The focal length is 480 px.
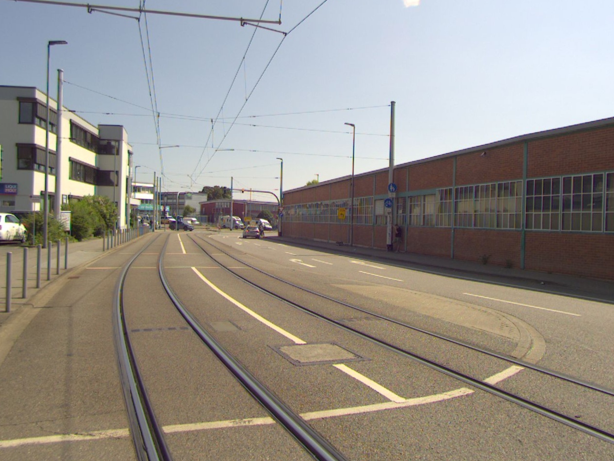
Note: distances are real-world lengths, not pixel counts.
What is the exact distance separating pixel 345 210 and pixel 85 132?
29.4m

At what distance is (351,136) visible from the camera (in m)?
37.5

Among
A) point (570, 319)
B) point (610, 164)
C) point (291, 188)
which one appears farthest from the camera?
point (291, 188)

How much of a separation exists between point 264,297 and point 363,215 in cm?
2703

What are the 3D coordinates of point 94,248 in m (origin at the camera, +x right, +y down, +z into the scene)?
(-9.59, 0.79, 20.79)

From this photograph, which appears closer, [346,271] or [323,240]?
[346,271]

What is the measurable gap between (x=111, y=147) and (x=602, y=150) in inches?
1943

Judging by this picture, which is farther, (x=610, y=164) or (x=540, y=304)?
(x=610, y=164)

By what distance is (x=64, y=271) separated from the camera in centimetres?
1258

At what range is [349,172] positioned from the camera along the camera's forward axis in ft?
126

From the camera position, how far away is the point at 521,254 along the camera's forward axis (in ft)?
66.2

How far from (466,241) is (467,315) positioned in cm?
1601

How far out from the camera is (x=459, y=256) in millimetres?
23831

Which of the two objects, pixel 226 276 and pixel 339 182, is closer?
pixel 226 276

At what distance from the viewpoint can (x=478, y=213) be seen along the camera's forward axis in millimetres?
24055

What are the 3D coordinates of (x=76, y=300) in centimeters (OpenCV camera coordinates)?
(-424, 124, 848)

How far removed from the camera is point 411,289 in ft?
38.6

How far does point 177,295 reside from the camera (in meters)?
9.28

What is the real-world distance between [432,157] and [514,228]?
747 centimetres

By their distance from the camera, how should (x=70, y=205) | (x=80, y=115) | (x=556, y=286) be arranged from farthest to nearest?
(x=80, y=115) > (x=70, y=205) > (x=556, y=286)

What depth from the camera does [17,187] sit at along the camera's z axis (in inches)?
1392

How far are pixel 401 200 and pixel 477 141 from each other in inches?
338

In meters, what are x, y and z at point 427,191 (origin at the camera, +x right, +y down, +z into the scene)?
(6.74, -2.13, 27.47)
